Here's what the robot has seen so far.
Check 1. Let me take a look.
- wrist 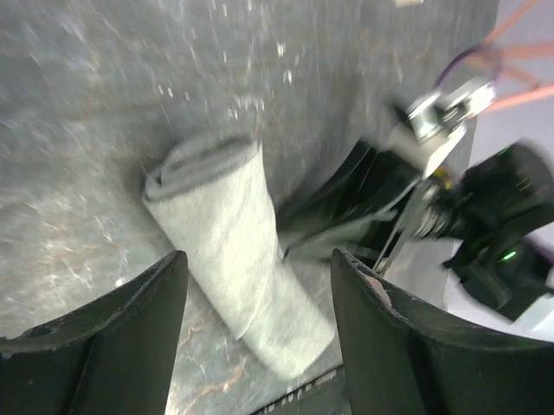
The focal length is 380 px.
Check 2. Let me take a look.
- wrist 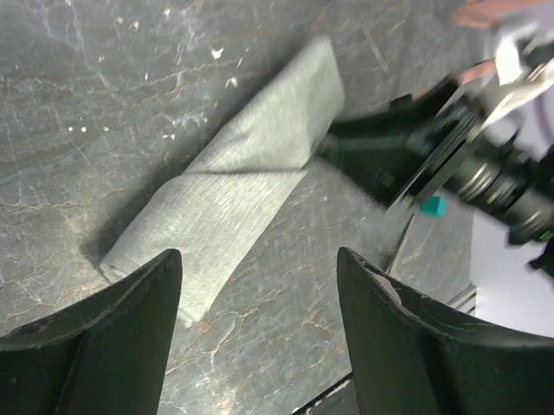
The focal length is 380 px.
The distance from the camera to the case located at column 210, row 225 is two hundred fifty-six millimetres.
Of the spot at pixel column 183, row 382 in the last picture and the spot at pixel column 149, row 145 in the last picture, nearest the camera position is the spot at pixel column 149, row 145 in the last picture.
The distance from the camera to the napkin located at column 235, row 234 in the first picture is two hundred fifty-seven millimetres.
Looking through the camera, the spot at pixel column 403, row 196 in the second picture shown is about three hundred sixteen millimetres away.
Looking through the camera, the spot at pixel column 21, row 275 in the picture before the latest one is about two hundred millimetres away.
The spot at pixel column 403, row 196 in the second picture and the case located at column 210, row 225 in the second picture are one hundred sixty-four millimetres apart.
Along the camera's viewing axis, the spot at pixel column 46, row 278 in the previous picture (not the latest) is two hundred ten millimetres out.
